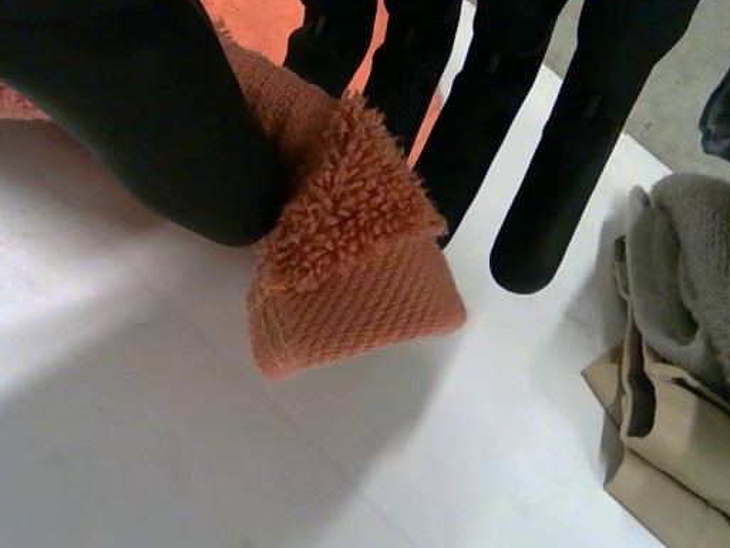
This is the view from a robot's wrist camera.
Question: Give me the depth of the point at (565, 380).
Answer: 22.0cm.

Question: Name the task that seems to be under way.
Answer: Handling or folding fabric

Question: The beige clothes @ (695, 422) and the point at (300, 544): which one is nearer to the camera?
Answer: The point at (300, 544).

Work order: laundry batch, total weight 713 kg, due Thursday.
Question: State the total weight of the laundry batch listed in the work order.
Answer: The total weight of the laundry batch is 713 kg.

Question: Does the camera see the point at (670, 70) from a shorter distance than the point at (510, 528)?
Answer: Nope.

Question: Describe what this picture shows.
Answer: A black robotic hand or gripper holds a textured orange-brown cloth over a white surface, with folded grey and beige fabric items stacked at the right.

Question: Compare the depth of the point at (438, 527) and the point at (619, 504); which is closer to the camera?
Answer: The point at (438, 527).

